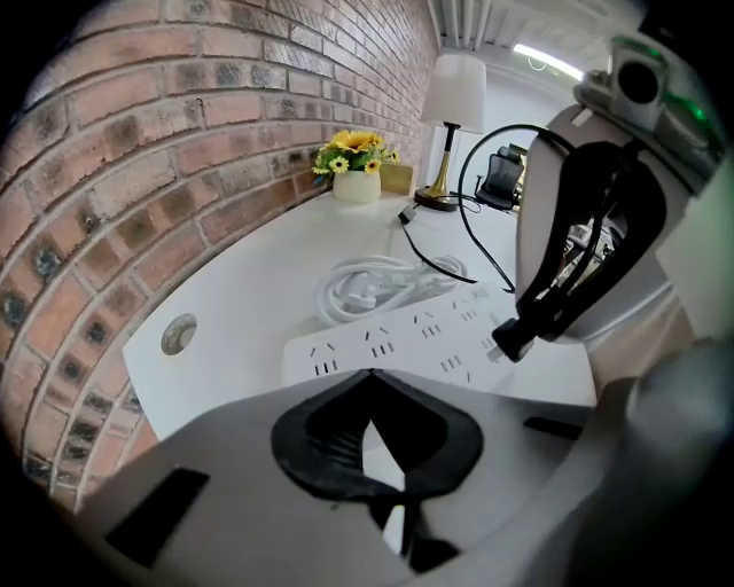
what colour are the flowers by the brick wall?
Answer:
The flowers are mostly yellow.
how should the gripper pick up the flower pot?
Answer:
Gently by the pot, keep it upright
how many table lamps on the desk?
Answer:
Just one
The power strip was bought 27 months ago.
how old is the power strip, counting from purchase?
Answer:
27 months
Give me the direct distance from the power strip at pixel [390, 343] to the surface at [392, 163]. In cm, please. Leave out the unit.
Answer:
52.2
